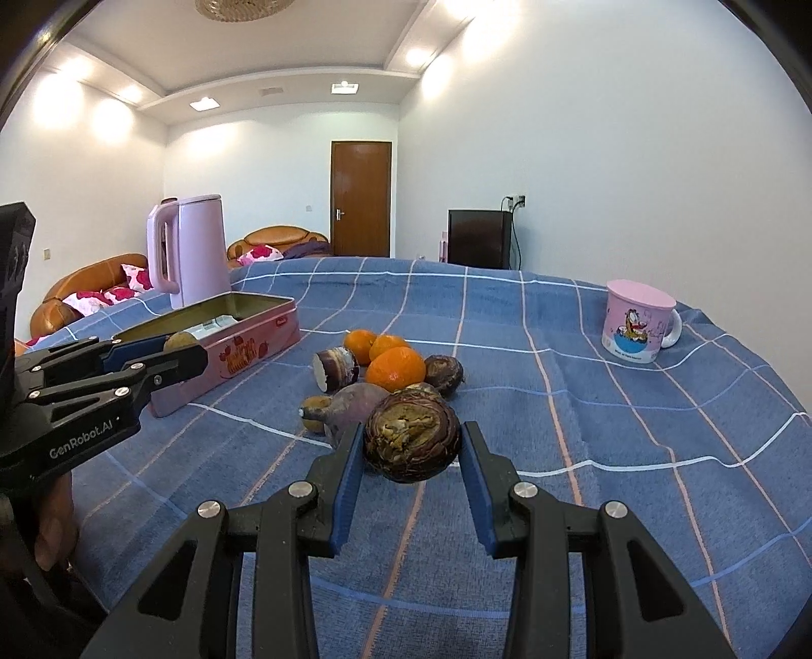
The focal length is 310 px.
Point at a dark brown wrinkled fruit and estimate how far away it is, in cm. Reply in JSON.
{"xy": [412, 440], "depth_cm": 10.5}
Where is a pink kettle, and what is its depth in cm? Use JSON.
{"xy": [196, 236], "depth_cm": 44.5}
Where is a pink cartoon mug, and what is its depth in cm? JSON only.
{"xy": [638, 309], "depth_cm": 29.1}
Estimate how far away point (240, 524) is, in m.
0.060
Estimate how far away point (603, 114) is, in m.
0.852
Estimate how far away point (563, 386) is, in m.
0.251
